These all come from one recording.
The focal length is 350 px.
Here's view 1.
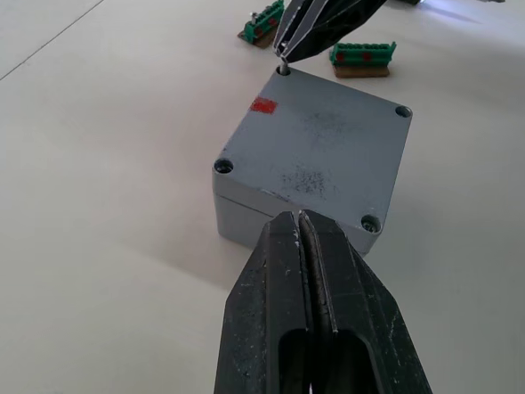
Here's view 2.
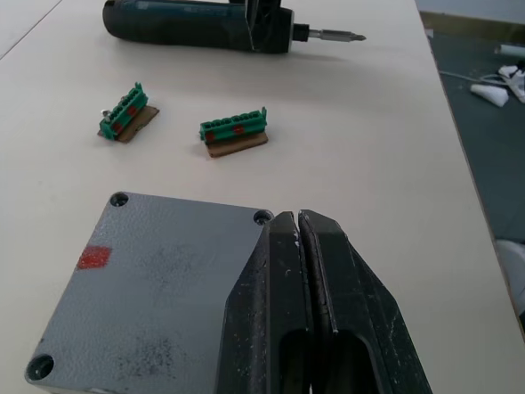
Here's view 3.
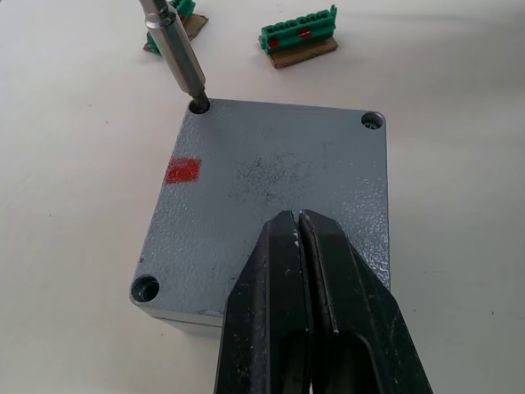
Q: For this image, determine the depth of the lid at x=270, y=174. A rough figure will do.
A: About 4 inches.
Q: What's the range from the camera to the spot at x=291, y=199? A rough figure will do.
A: Approximately 4 inches.
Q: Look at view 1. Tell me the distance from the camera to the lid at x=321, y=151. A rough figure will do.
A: Estimated at 5 inches.
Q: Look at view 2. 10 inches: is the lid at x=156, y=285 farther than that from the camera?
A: no
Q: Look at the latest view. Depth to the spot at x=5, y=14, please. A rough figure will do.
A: Maybe 9 inches.
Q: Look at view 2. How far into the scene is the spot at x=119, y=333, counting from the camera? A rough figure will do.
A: Its depth is about 4 inches.
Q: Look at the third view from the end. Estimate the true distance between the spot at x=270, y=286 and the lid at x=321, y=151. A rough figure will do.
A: Around 3 inches, point to point.
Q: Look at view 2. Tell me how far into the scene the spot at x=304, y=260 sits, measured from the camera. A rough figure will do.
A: Depth: 3 inches.
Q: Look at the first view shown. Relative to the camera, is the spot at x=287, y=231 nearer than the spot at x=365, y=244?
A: yes
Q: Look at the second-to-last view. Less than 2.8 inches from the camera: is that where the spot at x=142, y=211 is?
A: no
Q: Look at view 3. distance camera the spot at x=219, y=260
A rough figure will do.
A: It's roughly 4 inches from the lens.
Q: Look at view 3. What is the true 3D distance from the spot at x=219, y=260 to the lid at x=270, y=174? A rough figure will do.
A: Around 1 inch, point to point.
